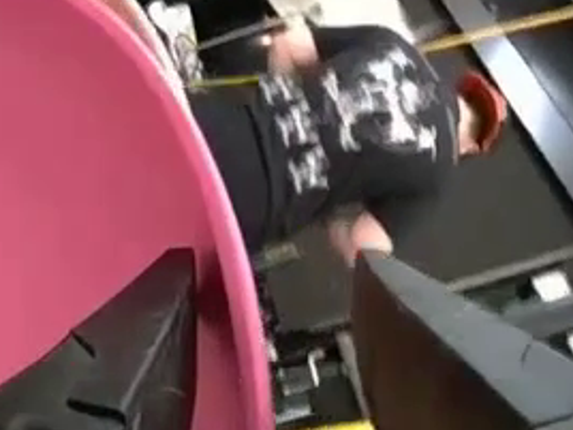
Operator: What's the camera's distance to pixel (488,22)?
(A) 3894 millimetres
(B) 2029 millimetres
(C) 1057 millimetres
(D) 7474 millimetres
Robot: (A)
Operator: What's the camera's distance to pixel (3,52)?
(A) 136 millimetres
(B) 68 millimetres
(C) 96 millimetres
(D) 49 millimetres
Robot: (A)
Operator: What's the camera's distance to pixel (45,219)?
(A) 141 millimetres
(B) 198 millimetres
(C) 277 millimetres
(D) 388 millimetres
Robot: (A)
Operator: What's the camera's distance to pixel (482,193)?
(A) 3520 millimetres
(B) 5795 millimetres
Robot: (A)
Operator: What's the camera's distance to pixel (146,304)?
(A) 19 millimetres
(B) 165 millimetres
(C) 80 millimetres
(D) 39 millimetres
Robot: (C)
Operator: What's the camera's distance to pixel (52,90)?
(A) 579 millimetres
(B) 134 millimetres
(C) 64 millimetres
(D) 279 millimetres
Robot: (B)
